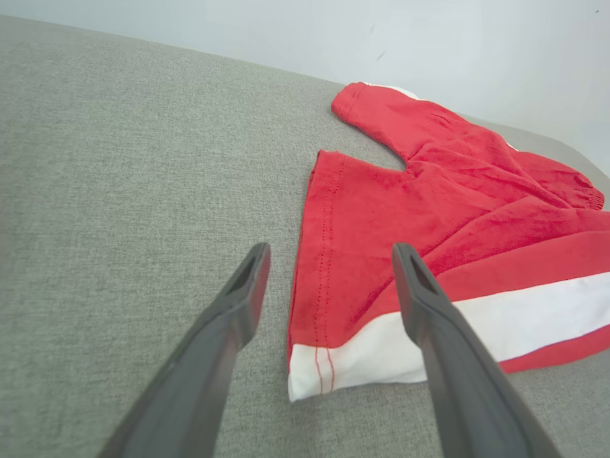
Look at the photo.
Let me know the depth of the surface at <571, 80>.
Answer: 0.59 metres.
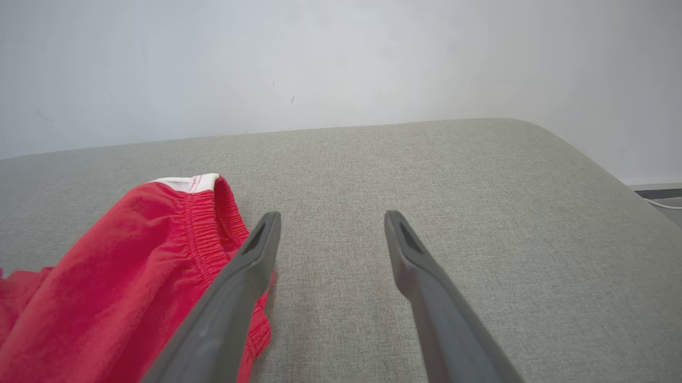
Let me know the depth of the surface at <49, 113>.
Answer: 0.53 metres.
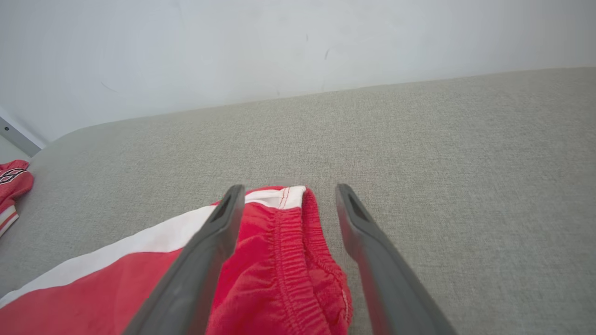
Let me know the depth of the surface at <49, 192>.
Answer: 0.29 metres.
